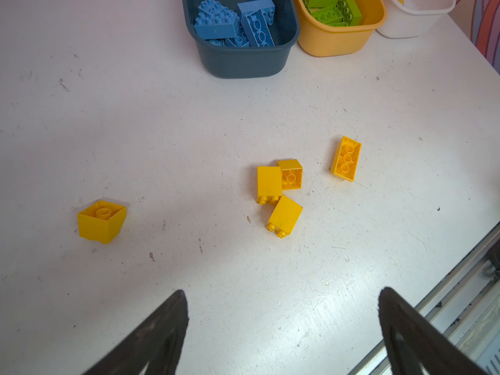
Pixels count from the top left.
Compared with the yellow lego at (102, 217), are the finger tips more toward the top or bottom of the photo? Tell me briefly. The finger tips are nearer the bottom of the photo than the yellow lego at (102, 217).
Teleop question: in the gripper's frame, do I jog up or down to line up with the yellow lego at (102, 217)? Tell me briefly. Move the gripper down.
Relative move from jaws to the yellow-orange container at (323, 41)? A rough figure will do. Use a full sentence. To touch the yellow-orange container, the robot must shift its gripper 8 centimetres right, 13 centimetres up and 36 centimetres forward.
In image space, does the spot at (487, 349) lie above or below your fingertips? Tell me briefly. In the picture, the spot at (487, 349) is below the fingertips.
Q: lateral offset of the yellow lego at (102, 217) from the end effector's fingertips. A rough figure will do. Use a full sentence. The horizontal offset in the image from the tool tip to the yellow lego at (102, 217) is 20 centimetres left.
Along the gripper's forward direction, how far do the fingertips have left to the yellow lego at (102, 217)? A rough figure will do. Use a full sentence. Counting only the direction the gripper points, the yellow lego at (102, 217) is ahead of the jaw tips by 14 centimetres.
